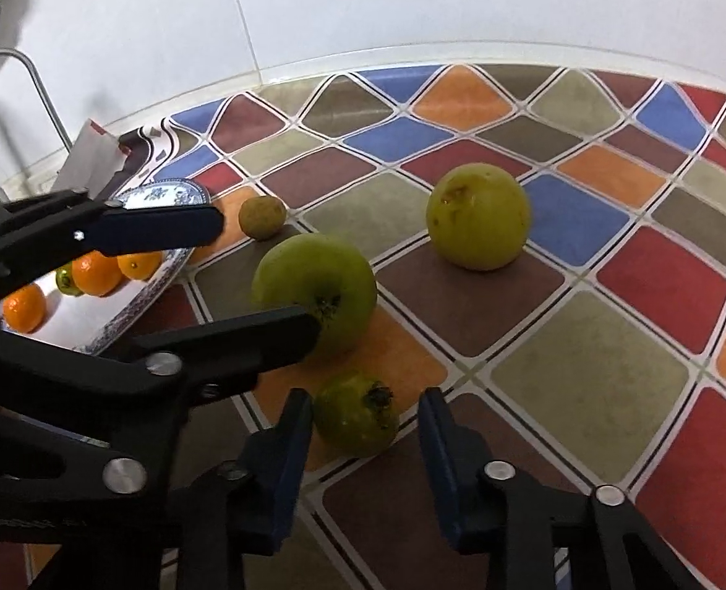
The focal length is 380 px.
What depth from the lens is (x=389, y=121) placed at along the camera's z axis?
318 mm

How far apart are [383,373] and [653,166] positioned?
0.856ft

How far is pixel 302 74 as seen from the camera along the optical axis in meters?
0.338

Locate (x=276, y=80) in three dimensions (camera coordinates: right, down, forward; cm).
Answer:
(-9.1, -22.4, 34.7)

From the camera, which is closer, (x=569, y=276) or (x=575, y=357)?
(x=575, y=357)

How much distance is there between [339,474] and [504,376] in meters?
0.071

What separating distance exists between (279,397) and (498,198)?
0.121 m

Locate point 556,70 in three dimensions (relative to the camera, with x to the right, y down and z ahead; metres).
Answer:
(0.176, -0.204, 0.271)

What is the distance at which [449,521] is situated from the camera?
72 millimetres

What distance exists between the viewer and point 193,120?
1.176 ft

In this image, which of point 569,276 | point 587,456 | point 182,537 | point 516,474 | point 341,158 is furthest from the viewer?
point 341,158

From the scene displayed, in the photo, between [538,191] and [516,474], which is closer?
[516,474]

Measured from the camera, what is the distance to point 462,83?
295mm

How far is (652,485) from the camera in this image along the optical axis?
93 mm

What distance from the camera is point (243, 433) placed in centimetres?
14.0

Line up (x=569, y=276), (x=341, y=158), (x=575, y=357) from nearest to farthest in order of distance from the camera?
(x=575, y=357) → (x=569, y=276) → (x=341, y=158)

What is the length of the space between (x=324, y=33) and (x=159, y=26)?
19.2 centimetres

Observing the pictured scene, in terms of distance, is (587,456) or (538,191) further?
(538,191)

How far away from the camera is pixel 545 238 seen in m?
0.185

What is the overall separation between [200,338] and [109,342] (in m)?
0.130

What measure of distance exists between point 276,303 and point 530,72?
31.0cm

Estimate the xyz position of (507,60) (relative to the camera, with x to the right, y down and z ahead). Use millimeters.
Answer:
(135, -220, 289)

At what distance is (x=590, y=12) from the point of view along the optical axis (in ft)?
0.788
